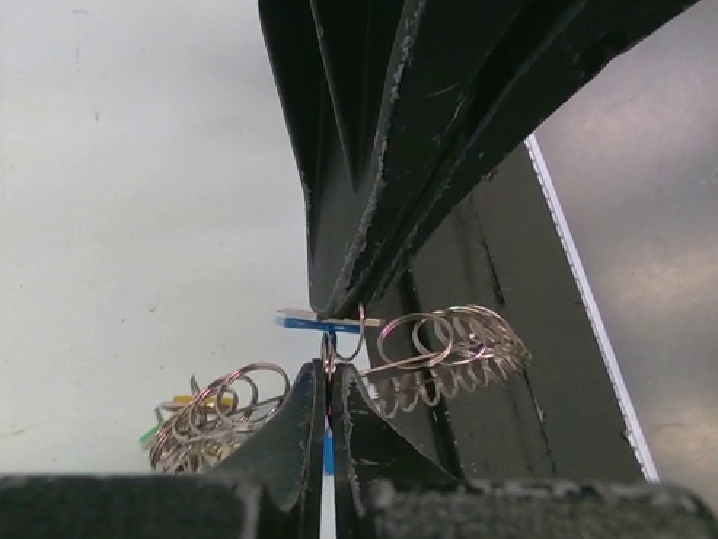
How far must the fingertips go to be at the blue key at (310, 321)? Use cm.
1.5 cm

